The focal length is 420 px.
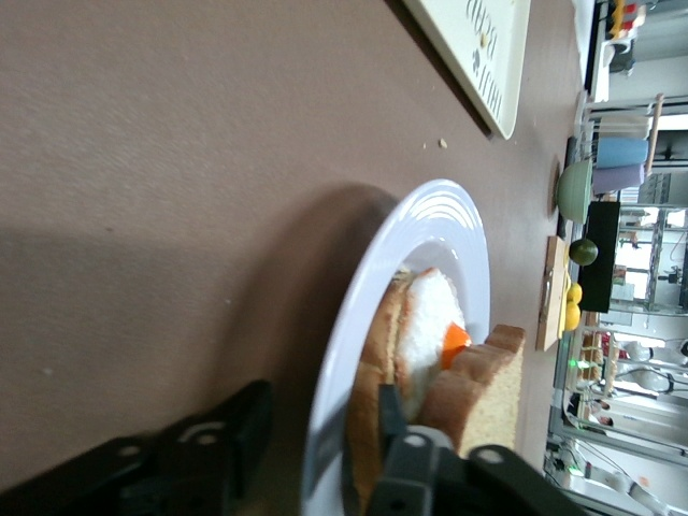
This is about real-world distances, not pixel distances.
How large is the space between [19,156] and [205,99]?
5.3 cm

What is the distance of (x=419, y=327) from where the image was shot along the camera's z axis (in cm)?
19.9

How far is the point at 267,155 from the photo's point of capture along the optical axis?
148 millimetres

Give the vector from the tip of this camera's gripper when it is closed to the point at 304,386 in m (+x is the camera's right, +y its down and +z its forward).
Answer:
(-0.008, -0.008, 0.017)

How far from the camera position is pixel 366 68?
19.8 cm

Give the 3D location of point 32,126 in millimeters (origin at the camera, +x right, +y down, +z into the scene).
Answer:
(-67, -29, 88)

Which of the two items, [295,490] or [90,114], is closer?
[90,114]

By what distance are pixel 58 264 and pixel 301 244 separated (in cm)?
8.9

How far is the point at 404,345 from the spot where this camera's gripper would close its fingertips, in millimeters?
51

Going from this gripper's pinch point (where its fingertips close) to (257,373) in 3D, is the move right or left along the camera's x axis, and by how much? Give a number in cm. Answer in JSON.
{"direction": "left", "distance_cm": 2.3}

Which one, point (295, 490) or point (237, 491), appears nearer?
point (237, 491)

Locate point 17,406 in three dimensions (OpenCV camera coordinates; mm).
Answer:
(-73, 32, 91)

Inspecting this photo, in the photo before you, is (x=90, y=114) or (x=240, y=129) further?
(x=240, y=129)

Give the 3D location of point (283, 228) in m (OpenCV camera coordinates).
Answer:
(-0.024, -0.013, 0.159)

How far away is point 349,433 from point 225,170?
12.4 cm

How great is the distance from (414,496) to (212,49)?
0.430ft

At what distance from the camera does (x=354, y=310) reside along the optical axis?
0.146 metres

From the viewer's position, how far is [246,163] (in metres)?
0.141

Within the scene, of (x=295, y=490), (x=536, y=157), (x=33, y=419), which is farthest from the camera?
(x=536, y=157)

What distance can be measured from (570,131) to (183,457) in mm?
1114

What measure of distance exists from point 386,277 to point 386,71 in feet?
0.376

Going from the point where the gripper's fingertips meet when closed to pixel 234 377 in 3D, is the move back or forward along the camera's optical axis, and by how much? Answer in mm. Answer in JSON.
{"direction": "back", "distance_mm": 19}

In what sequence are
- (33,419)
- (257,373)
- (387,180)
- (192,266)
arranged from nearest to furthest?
1. (33,419)
2. (192,266)
3. (257,373)
4. (387,180)

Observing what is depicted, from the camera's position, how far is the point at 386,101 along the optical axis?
21.8cm

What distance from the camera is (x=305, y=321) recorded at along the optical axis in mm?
177

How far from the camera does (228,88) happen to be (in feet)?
0.430

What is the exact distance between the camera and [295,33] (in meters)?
0.154
